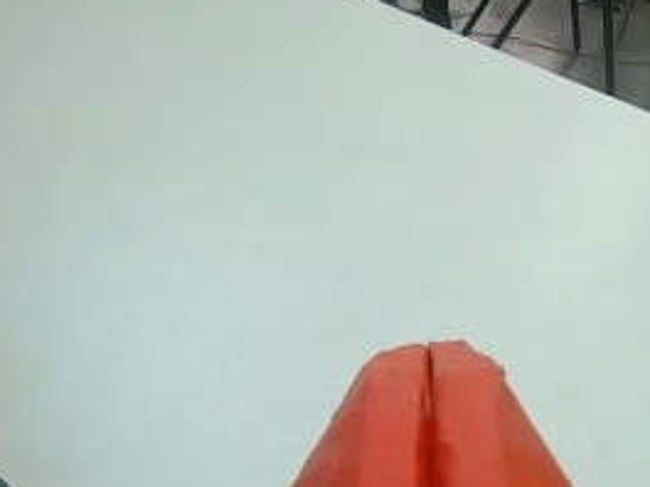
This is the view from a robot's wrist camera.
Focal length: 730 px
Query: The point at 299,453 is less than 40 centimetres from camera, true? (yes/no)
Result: Yes
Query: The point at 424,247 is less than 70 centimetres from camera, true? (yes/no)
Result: Yes
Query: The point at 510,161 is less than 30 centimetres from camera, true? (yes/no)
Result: No
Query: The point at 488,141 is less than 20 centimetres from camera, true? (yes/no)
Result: No
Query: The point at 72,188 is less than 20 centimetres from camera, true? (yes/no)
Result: No
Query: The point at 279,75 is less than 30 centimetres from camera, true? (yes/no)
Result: No
